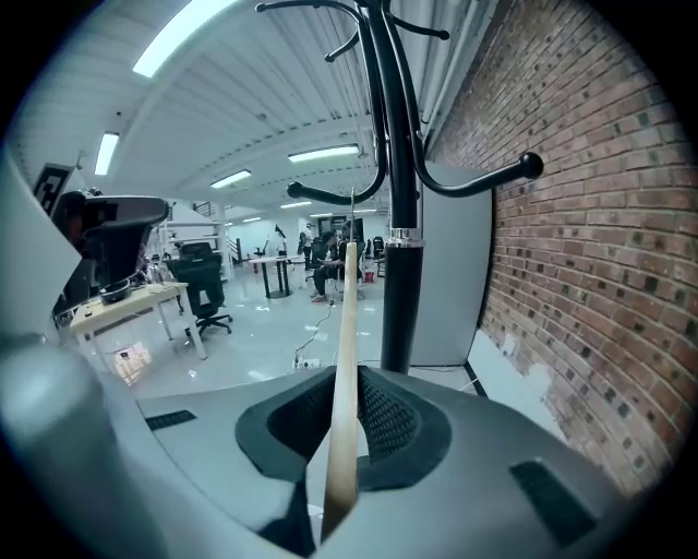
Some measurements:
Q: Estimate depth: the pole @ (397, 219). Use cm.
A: 17.7 cm.
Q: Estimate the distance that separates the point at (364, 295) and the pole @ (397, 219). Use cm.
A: 297.7 cm.
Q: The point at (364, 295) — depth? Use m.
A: 3.126 m.
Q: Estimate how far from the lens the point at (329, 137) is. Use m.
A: 2.266 m.
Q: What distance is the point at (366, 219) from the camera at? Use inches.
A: 187.2 in.
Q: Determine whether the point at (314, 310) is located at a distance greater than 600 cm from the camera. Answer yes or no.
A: No.
